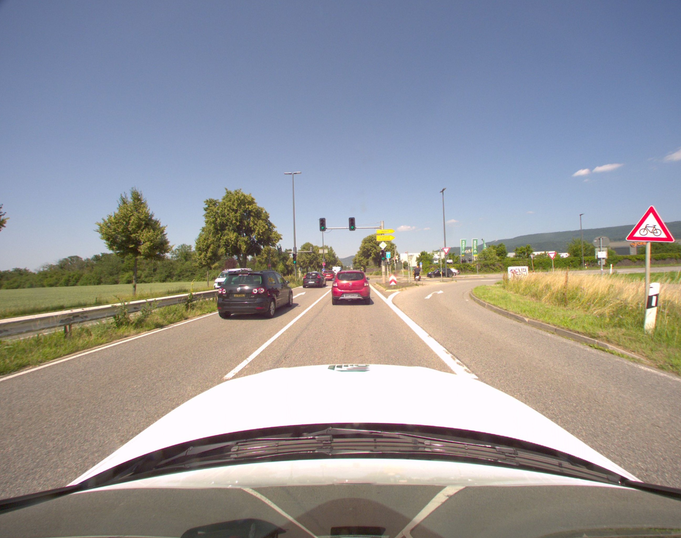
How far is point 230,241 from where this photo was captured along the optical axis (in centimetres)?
4293

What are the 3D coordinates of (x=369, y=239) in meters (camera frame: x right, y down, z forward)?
(8.76, -8.81, 77.53)

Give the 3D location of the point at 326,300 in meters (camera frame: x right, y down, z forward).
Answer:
(-0.74, 1.59, 13.21)

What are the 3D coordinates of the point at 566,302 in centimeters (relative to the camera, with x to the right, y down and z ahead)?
(764, 112, 847)

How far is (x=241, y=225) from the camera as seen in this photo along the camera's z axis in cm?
4753

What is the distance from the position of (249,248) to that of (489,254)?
1995 inches

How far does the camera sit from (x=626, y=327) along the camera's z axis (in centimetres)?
491

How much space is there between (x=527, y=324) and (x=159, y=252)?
29413mm

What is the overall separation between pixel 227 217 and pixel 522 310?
1742 inches

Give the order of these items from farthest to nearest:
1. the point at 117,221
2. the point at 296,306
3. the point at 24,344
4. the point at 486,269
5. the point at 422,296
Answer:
the point at 486,269 > the point at 117,221 > the point at 422,296 > the point at 296,306 > the point at 24,344

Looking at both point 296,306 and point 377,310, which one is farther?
point 296,306

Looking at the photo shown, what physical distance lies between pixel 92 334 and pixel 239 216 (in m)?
40.9

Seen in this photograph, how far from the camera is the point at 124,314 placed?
657cm

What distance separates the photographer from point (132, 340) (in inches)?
231

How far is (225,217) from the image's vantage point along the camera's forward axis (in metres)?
44.2

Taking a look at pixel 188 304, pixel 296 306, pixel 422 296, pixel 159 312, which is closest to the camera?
pixel 159 312

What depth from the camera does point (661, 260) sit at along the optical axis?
4400 cm

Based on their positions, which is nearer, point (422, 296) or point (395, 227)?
point (422, 296)

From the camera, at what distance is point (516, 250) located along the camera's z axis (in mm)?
74432

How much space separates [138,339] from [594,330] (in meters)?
9.78

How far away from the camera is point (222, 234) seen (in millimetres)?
43613

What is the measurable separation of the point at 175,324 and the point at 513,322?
971 cm

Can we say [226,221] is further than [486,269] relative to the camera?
No
